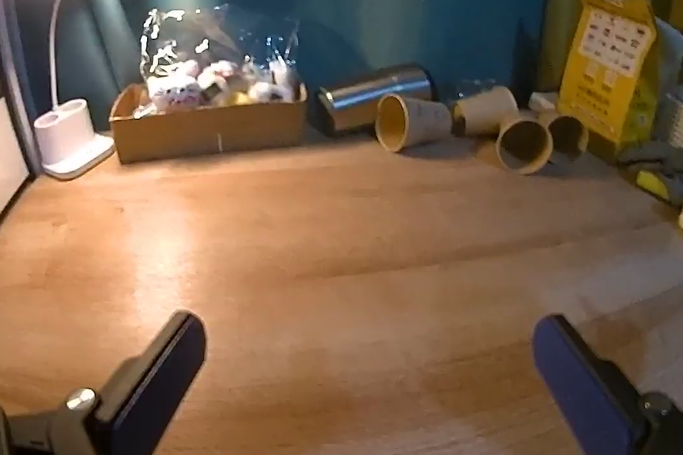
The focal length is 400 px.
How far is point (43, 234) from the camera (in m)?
0.33
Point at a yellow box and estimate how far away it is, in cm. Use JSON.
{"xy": [610, 82], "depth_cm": 48.0}
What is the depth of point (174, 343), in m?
0.09
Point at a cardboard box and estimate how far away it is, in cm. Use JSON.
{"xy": [273, 123], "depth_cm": 47.9}
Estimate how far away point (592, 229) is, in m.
0.40
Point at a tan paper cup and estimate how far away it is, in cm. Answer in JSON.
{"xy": [405, 123], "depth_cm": 47.4}
